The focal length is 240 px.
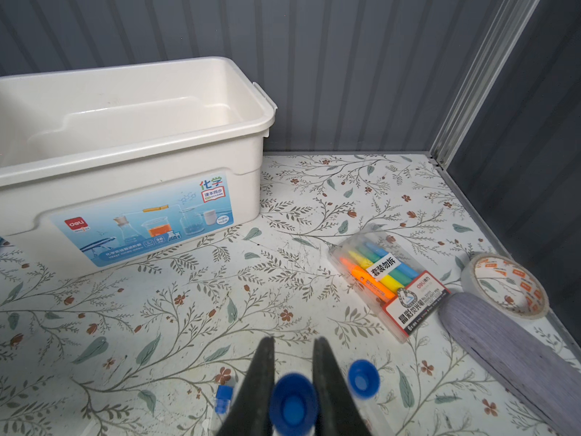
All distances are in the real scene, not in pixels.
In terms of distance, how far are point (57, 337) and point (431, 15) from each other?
69.4 centimetres

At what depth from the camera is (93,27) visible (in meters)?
0.397

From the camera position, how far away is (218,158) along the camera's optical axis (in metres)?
0.285

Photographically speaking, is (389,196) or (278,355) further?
(389,196)

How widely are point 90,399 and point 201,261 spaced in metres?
0.169

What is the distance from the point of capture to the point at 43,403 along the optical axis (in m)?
0.247

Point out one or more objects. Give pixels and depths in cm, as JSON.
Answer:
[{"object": "grey pouch", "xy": [517, 359], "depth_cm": 24.6}, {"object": "marker pack", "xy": [385, 279], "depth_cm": 32.4}]

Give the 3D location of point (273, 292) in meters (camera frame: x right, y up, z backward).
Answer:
(-0.023, -0.092, -0.328)

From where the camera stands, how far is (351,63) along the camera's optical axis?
1.491 ft

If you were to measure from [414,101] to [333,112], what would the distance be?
6.85 inches

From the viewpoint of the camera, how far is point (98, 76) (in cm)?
35.7

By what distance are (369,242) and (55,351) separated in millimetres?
402

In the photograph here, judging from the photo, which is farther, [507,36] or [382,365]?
[507,36]

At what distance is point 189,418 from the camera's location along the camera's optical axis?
0.796 feet

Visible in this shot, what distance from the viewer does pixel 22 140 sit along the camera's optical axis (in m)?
0.341

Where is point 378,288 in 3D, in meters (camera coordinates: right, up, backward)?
(0.114, -0.086, -0.318)

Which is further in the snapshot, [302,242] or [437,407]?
[302,242]

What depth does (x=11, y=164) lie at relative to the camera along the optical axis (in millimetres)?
308
